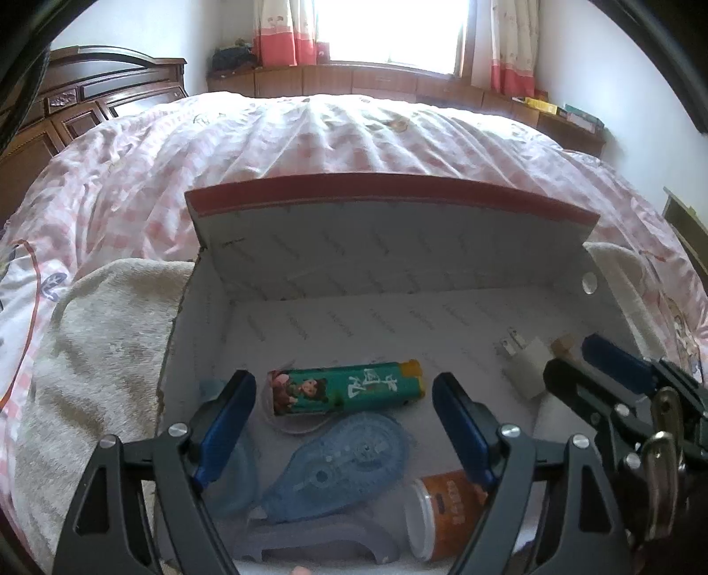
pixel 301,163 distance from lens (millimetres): 273
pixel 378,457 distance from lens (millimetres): 112
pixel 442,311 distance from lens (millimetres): 180
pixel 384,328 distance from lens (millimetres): 171
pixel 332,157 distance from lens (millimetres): 281
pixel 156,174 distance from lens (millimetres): 272
